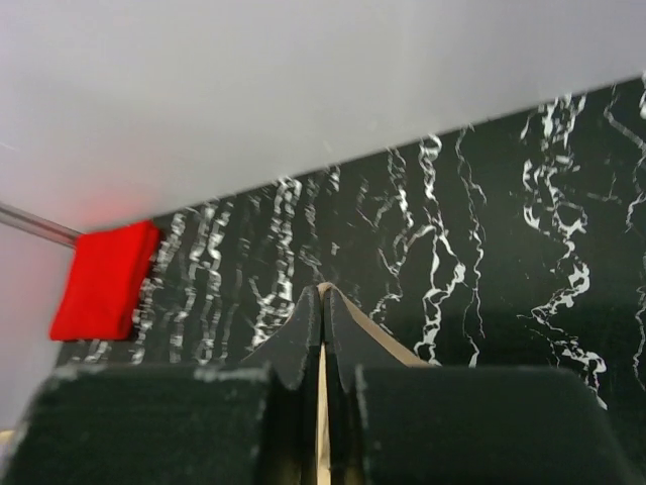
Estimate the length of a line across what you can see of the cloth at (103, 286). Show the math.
Physical span ≈ 20.6 cm
Opposite edges: (87, 339), (121, 229)
Apparent span = √((121 − 87)² + (339 − 229)²) = 115 px
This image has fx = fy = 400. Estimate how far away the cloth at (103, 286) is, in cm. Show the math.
Distance = focal length × physical span ÷ apparent span = 400 × 20.6 ÷ 115 = 71.7 cm
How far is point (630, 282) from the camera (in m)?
0.33
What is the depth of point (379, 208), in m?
0.49
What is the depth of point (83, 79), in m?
0.44
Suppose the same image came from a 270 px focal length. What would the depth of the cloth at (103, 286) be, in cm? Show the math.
Distance = focal length × physical span ÷ apparent span = 270 × 20.6 ÷ 115 = 48.4 cm
